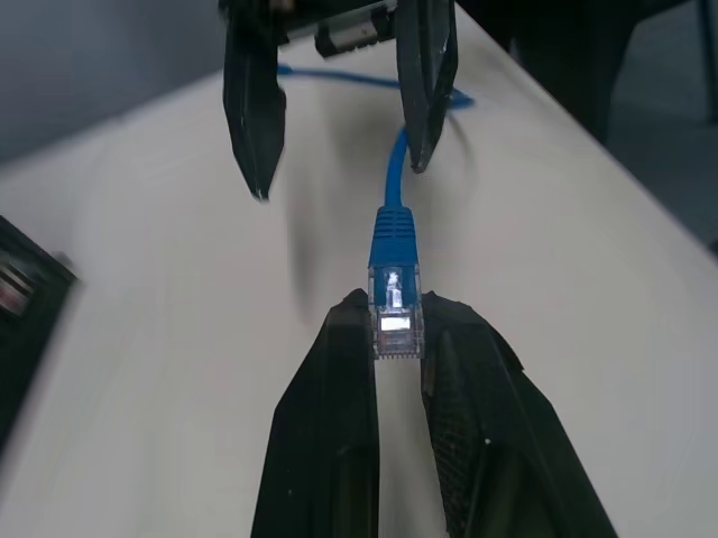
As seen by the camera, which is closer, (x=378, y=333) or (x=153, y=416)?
(x=378, y=333)

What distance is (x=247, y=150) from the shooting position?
14.8cm

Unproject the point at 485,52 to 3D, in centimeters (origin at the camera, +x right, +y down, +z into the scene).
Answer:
(9.0, -15.8, 31.5)

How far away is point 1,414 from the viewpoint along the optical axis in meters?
0.22

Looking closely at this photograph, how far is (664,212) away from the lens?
0.19 meters

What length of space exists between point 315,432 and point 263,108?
12.7 centimetres

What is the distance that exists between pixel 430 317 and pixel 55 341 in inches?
10.83

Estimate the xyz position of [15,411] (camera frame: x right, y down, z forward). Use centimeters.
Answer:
(-18.2, 7.5, 23.0)

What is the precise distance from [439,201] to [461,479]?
0.601 ft

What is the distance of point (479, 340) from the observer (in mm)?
74

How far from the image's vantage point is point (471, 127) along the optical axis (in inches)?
10.41

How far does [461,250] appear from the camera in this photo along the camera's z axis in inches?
8.16

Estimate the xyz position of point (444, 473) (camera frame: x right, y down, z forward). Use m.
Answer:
(0.014, 0.033, 0.072)

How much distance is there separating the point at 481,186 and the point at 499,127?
5.1cm

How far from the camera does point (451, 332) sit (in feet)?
0.25

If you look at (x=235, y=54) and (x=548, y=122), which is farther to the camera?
(x=548, y=122)

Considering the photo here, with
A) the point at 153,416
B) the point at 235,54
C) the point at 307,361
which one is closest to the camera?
the point at 307,361

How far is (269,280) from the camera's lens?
235 mm

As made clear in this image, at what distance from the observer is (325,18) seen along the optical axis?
0.16 metres

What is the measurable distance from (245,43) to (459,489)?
0.506 ft

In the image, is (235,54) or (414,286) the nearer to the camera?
(414,286)

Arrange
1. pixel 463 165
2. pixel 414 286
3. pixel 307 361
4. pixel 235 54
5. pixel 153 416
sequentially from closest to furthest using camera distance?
pixel 307 361
pixel 414 286
pixel 235 54
pixel 153 416
pixel 463 165

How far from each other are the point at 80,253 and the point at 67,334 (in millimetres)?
80
